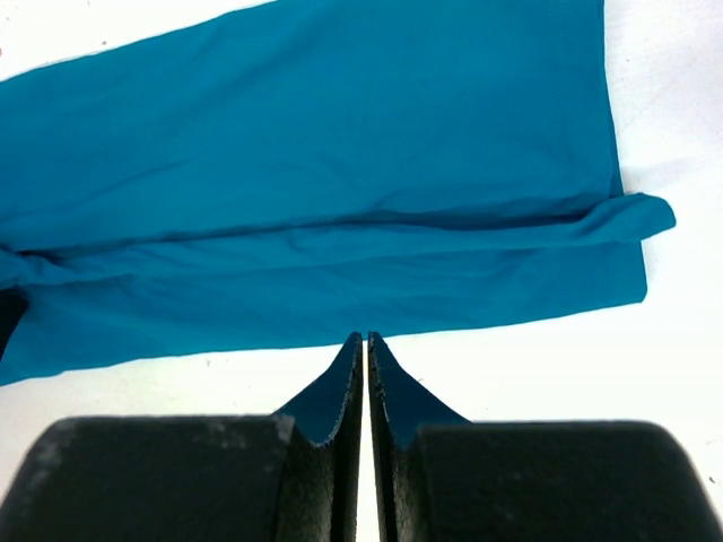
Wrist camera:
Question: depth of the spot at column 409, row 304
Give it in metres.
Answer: around 0.277 m

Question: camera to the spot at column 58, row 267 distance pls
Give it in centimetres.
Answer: around 29.2 cm

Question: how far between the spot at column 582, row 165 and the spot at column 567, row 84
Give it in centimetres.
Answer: around 4.2 cm

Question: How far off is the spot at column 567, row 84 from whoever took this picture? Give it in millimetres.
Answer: around 225 mm

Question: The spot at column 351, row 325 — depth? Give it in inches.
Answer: around 11.3 in

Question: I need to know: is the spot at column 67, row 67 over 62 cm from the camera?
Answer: no

